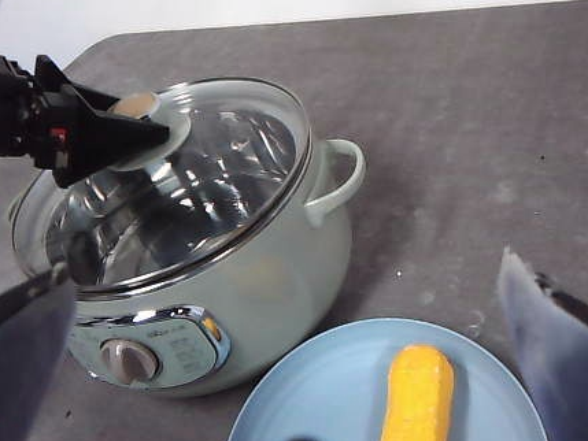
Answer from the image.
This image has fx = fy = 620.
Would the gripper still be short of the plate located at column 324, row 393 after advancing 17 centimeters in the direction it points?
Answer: Yes.
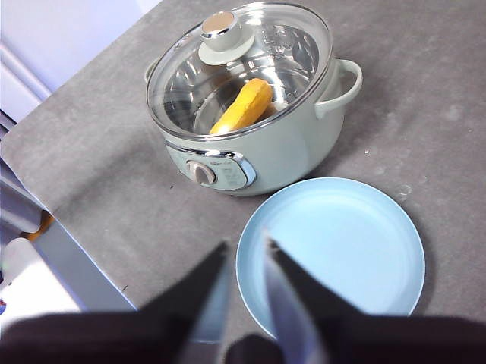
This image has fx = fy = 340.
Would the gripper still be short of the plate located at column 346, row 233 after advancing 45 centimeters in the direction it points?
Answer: No.
